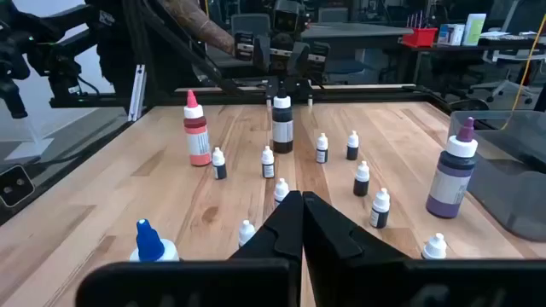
Would the tiny white-capped bottle at x=268, y=159 lead if the white cap at x=435, y=248 and the tiny white-capped bottle at x=268, y=159 got reeled in toward the camera together? no
The small bottle at x=381, y=201 would linger in the frame longest under a pan in which direction, right or left? right
If the arm carries something sideways from the white cap at x=435, y=248 to the tiny white-capped bottle at x=268, y=159, which direction does it move across the picture, right or left? left
If the tiny white-capped bottle at x=268, y=159 and the white cap at x=435, y=248 were both pushed leftward across the camera's view, which of the white cap at x=435, y=248 or the tiny white-capped bottle at x=268, y=159 would be in the lead? the tiny white-capped bottle
Which of the tiny white-capped bottle at x=268, y=159 or the white cap at x=435, y=248 could the wrist camera touch with a shorter straight move? the white cap
If air were blown at the small bottle at x=381, y=201 from the outside inward toward the photo's middle, which way would the small bottle at x=381, y=201 be pushed, left or right? left
